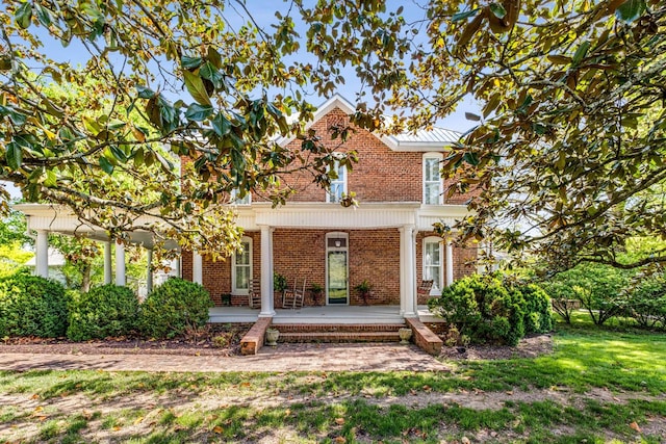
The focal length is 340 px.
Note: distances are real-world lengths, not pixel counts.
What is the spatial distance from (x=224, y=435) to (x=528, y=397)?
446cm

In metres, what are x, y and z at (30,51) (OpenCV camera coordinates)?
(-4.24, -2.39, 4.82)

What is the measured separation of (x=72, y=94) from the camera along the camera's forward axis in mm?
16250

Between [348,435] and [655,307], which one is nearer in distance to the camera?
[348,435]

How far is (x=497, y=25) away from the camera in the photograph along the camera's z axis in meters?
1.57

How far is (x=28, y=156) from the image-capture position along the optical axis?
2.19 metres

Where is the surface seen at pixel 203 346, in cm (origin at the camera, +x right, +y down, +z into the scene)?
(-320, 308, 848)

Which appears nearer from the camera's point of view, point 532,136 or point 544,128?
point 544,128

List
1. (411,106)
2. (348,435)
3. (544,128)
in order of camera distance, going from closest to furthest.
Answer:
1. (544,128)
2. (348,435)
3. (411,106)

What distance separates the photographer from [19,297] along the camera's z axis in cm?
898

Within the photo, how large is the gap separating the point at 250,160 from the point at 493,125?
2353mm

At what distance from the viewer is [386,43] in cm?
315

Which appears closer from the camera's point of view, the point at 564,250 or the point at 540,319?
the point at 564,250

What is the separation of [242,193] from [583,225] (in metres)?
3.67

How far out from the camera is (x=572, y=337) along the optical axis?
33.2 feet

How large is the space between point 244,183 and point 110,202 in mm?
2306

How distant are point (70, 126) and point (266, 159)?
4.47 ft

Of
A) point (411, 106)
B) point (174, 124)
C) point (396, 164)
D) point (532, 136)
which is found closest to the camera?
point (174, 124)

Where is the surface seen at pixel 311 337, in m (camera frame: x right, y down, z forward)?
(-0.59, 3.20, 9.53)

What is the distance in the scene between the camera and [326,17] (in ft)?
11.2

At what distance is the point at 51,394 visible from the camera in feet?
17.6

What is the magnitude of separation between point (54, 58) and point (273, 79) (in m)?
3.59

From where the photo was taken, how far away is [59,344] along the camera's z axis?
8531mm
